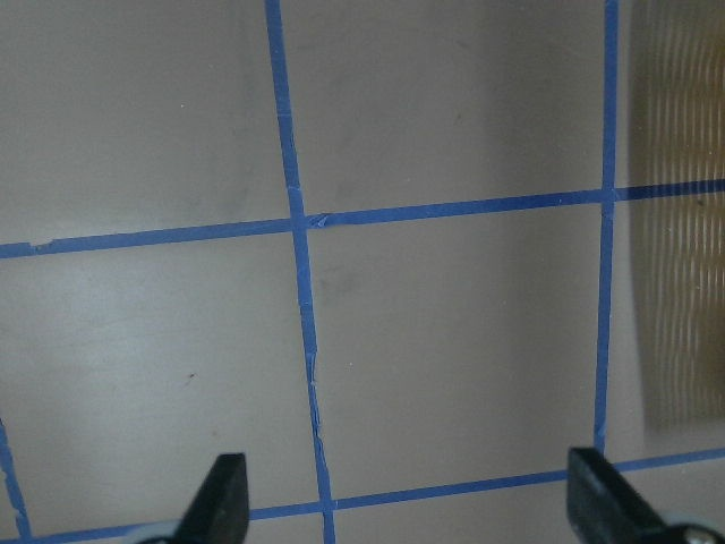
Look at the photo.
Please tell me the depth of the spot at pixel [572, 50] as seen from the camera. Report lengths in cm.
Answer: About 37.4 centimeters from the camera.
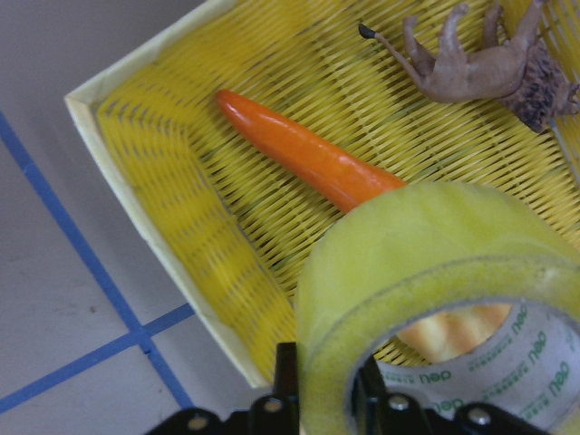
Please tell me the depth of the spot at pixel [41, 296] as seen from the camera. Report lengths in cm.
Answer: About 29.1 centimeters from the camera.
